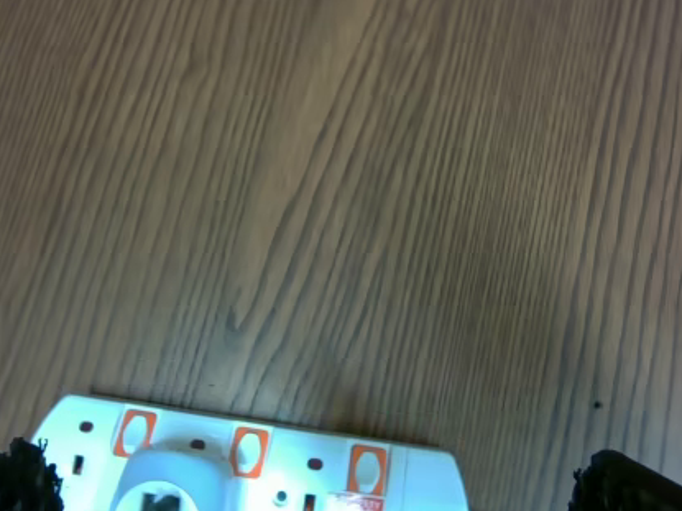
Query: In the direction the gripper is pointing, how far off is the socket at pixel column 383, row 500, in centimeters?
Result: 9.9 cm.
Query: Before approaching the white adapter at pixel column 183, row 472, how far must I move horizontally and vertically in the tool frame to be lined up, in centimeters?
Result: Left by 5.8 cm, then down by 8.4 cm.
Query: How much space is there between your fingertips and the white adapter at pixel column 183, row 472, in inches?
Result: 5.3 in.
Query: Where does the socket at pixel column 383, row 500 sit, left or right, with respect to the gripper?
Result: Right.
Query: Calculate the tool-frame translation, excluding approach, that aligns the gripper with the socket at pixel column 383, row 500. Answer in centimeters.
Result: Right by 2.3 cm, then down by 11.0 cm.
